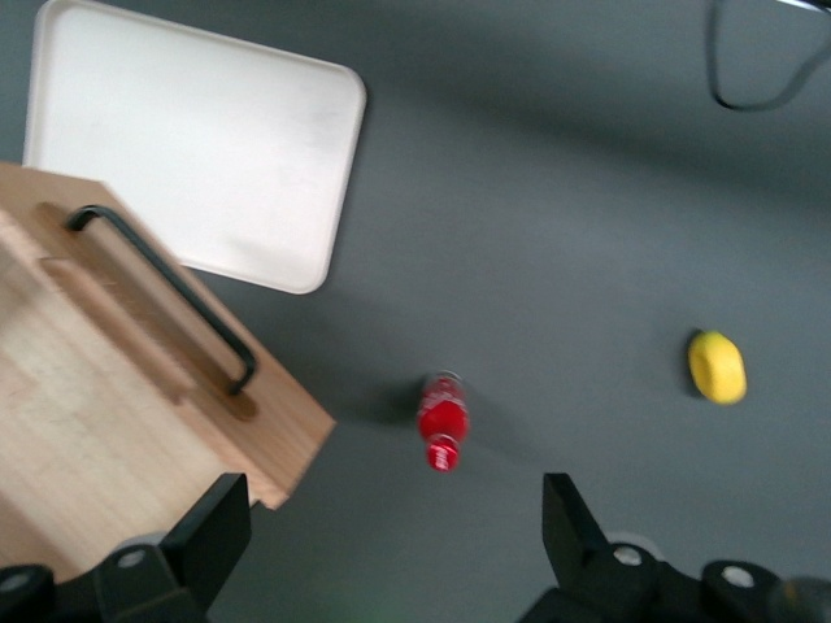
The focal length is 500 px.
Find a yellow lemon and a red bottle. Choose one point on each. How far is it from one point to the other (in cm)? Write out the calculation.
Yellow lemon: at (717, 366), depth ≈ 56.7 cm
Red bottle: at (443, 412), depth ≈ 51.3 cm
Gap in the image plane ≈ 31.8 cm
Depth gap = 56.7 − 51.3 = 5.4 cm
Total distance = √(gap in the image plane² + depth gap²) = √(31.8² + 5.4²) = 32.3 cm
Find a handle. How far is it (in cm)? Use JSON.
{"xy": [75, 221], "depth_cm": 34.0}
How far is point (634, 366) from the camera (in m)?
0.62
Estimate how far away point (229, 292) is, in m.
0.62
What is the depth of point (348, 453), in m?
0.66
